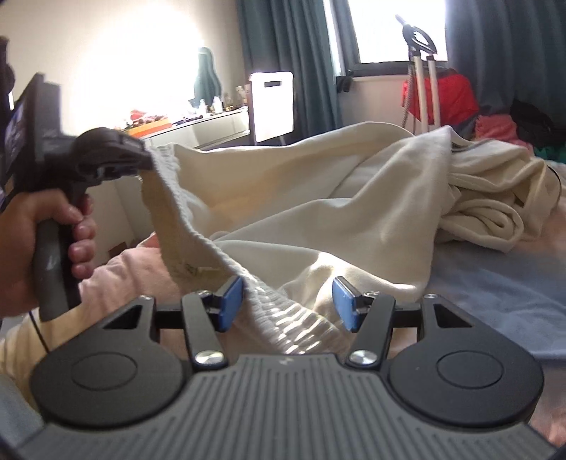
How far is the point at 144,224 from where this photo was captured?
1181mm

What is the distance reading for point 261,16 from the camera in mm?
1535

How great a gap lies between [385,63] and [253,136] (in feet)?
3.290

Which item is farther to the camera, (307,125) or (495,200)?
(307,125)

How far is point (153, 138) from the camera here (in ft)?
3.371

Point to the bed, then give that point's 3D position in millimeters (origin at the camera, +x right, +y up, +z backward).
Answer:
(495, 282), at (197, -59, -189)

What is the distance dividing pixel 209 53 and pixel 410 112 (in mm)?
1340

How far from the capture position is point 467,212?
272mm

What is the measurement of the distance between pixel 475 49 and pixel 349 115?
38.58 inches

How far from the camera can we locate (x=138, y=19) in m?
1.057

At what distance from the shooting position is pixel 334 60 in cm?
151.3

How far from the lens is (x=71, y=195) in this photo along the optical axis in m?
0.163

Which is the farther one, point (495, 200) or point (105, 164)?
point (495, 200)

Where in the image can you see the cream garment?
(283, 212)

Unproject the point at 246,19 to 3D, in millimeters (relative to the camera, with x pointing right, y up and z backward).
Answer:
(-333, 1578, -1606)

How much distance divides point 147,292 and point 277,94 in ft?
4.181

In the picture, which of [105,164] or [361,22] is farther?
[361,22]

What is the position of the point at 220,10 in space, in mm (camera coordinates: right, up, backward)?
(-515, 1604, -1486)

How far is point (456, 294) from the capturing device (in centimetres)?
19.3
